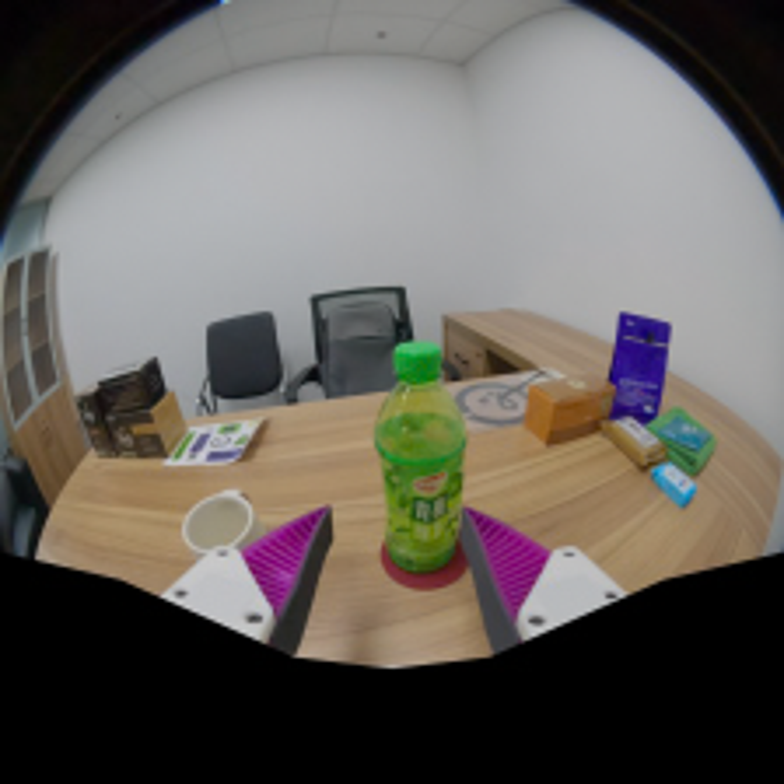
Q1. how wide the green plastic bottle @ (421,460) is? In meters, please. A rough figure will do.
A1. 0.05

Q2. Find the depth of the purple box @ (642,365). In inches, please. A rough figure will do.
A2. 16

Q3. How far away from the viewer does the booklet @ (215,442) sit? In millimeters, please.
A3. 474

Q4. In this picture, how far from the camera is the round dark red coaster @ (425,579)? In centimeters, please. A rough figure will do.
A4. 24

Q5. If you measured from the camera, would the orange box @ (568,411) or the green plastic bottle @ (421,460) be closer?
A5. green plastic bottle

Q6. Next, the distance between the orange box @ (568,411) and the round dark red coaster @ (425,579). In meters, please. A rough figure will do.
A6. 0.31

